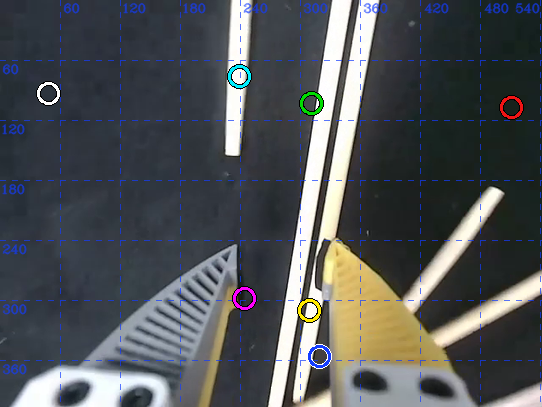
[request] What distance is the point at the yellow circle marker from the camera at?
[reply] It's about 15.2 cm away.
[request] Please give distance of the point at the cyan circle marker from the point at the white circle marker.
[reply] Roughly 6.7 cm in a straight line.
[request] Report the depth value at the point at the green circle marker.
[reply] Approximately 13.2 cm.
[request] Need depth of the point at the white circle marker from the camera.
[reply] It's about 13.4 cm away.
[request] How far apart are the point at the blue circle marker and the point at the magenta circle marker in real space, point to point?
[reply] Estimated: 4.0 cm.
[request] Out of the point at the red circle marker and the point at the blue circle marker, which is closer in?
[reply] The point at the red circle marker is nearer.
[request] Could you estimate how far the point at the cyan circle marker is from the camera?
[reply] Roughly 13.0 cm from the viewpoint.
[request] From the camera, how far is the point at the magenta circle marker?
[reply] 15.1 cm from the camera.
